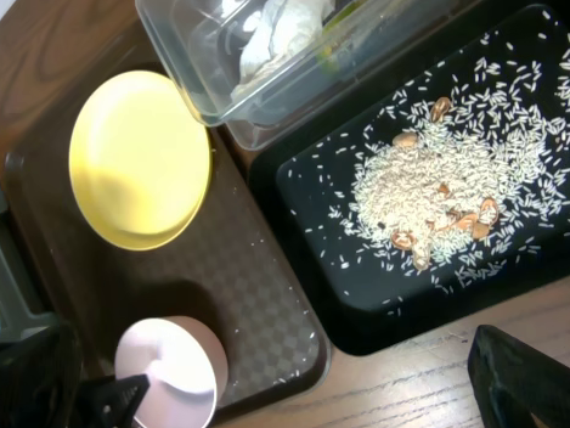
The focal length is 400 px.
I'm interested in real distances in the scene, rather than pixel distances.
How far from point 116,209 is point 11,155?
0.596 feet

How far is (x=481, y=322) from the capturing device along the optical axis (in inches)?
12.47

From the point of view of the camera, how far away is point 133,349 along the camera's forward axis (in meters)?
0.412

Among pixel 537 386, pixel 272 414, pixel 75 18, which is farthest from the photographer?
pixel 75 18

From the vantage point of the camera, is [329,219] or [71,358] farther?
[329,219]

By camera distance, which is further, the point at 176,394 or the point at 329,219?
the point at 176,394

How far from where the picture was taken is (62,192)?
1.541ft

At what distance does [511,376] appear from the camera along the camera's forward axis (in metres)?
0.080

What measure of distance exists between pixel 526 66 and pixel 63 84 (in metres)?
0.478

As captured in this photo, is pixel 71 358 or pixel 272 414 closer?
pixel 71 358

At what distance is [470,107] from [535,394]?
0.278 m

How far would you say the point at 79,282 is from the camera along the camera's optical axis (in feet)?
1.540

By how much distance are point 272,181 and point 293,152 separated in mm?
33

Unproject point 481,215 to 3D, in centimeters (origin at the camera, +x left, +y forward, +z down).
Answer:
(-15.1, 30.8, 0.1)

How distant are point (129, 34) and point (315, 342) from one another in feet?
1.213

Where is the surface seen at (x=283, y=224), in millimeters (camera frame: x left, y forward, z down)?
(1, 370, 10)

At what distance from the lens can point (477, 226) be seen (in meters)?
0.310

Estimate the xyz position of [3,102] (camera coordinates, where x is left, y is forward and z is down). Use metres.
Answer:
(0.374, 0.504, -0.147)

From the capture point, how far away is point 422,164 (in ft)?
1.055

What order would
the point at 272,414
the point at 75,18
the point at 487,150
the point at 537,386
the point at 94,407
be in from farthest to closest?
1. the point at 75,18
2. the point at 272,414
3. the point at 94,407
4. the point at 487,150
5. the point at 537,386

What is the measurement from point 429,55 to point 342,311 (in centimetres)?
22.6

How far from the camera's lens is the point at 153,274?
1.404 ft

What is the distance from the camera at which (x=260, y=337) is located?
0.386 m
